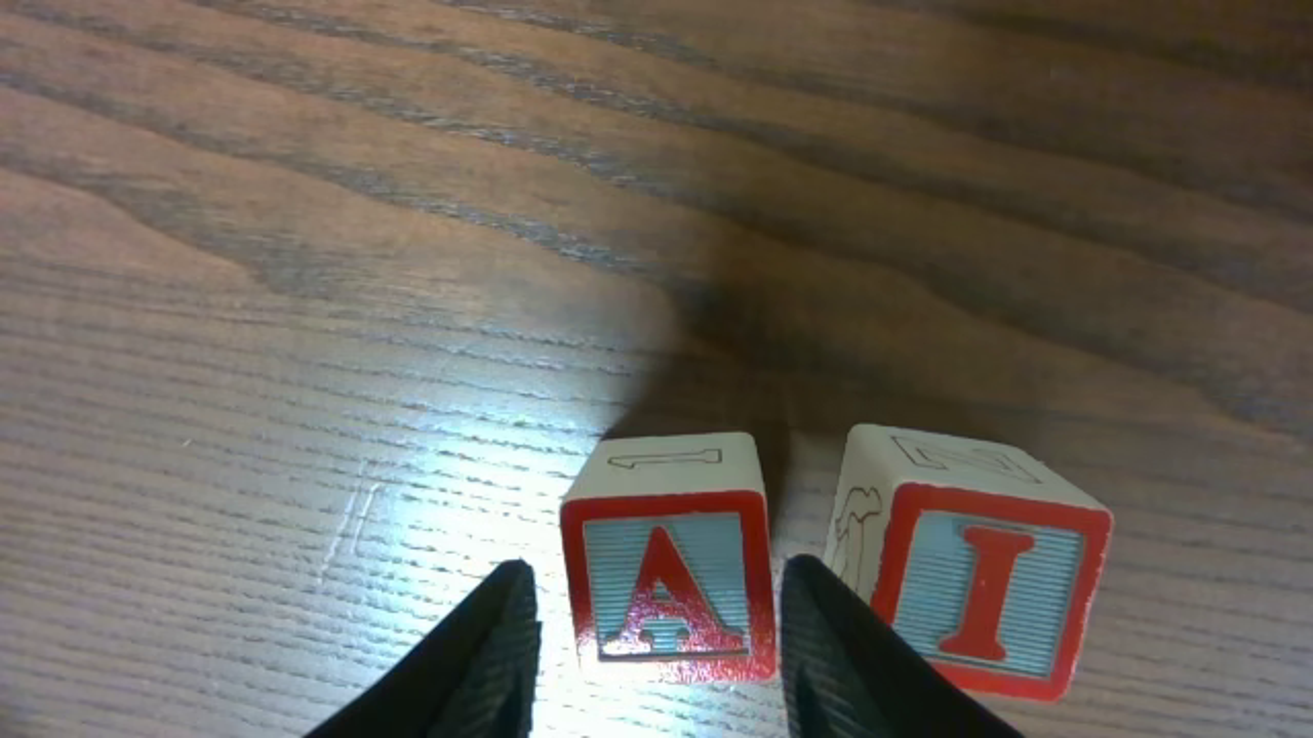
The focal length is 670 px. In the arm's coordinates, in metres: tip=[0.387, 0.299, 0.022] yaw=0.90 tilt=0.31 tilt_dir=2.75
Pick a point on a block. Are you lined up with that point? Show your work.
Block: pixel (663, 509)
Spot straight below the gripper: (648, 610)
Error right in the image: about 0.003 m
Error up in the image: about 0.016 m
Image right, in the arm's axes = (cos(yaw), sin(yaw)) = (cos(0.90), sin(0.90)) = (0.622, 0.783)
Image up, in the arm's axes = (-sin(yaw), cos(yaw)) = (-0.783, 0.622)
Move = error right * image right + error up * image up = 0.003 * (0.622, 0.783) + 0.016 * (-0.783, 0.622) = (-0.011, 0.012) m
Goal = tip + move = (0.387, 0.299) + (-0.011, 0.012) = (0.376, 0.311) m
Distance to move = sqrt((-0.011)^2 + 0.012^2) = 0.016 m
Lined up (within 0.02 m)? 0.016 < 0.02, so yes
